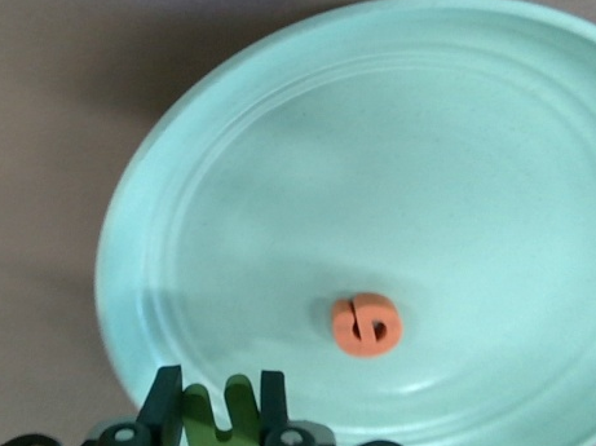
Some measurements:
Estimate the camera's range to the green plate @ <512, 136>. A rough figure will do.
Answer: 6 inches
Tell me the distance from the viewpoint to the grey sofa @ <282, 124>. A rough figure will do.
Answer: I can't spot any grey sofa.
